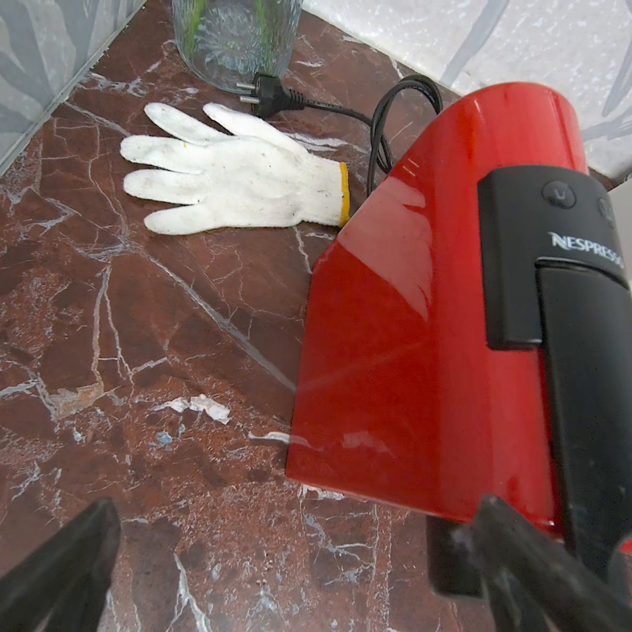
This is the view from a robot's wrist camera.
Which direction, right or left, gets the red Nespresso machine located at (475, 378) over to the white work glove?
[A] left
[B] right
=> A
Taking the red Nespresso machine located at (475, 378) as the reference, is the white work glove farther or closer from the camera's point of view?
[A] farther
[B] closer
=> A
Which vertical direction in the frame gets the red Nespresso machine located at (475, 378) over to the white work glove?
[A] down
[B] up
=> B
